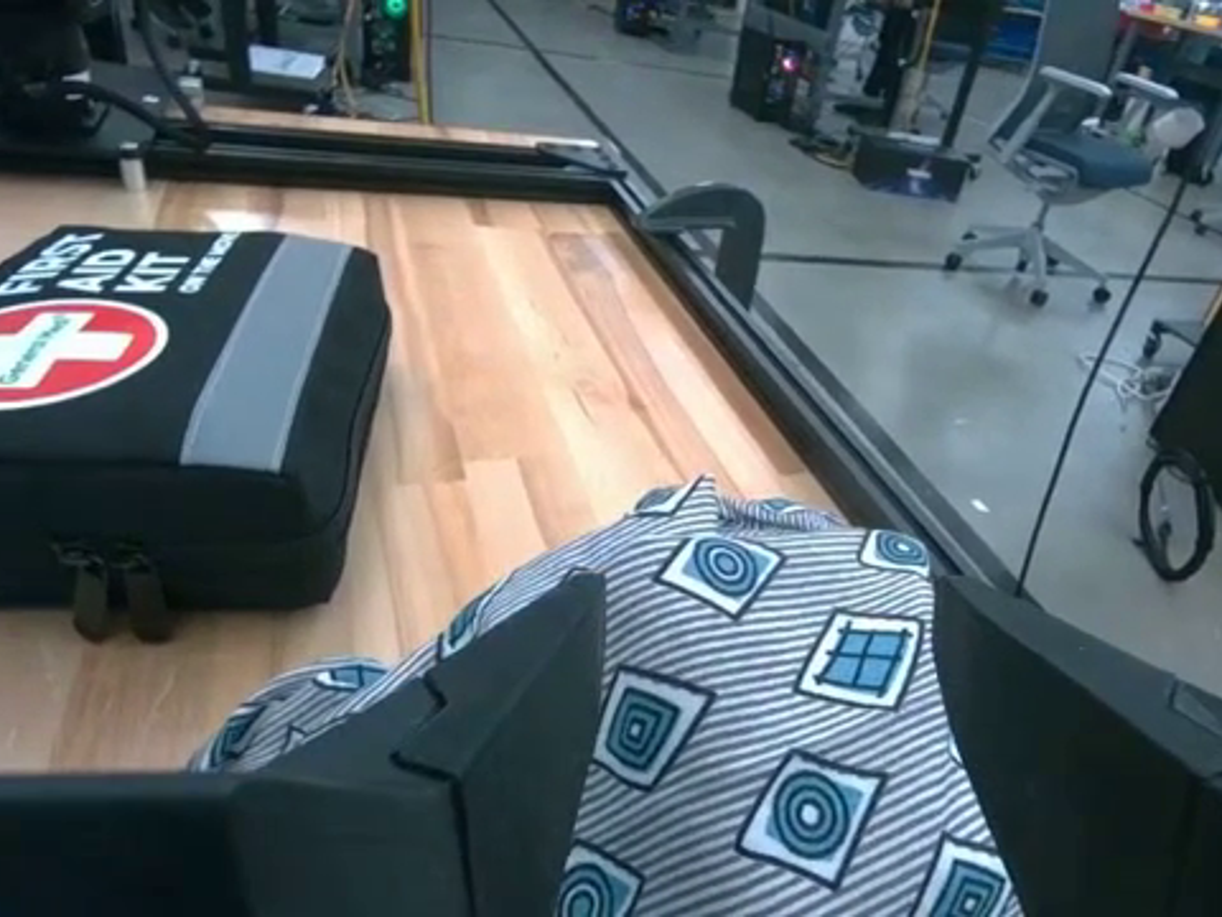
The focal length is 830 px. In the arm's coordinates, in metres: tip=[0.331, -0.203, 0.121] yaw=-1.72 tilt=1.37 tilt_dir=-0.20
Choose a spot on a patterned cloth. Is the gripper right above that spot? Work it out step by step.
Patterned cloth: at (777, 793)
Going straight down, the gripper lands at: (745, 713)
Gap right in the image ≈ 0.005 m
Gap up in the image ≈ -0.008 m
Image right, in the arm's axes = (cos(yaw), sin(yaw)) = (cos(-1.72), sin(-1.72)) = (-0.149, -0.989)
Image up, in the arm's axes = (-sin(yaw), cos(yaw)) = (0.989, -0.149)
Move = gap right · image right + gap up · image up = 0.005 · (-0.149, -0.989) + (-0.008) · (0.989, -0.149) = (-0.009, -0.004) m
Goal = tip + move = (0.331, -0.203) + (-0.009, -0.004) = (0.322, -0.207) m
Length of the move = √((-0.009)² + (-0.004)²) = 0.010 m
Lined up (within 0.02 m)? 0.010 < 0.02, so yes
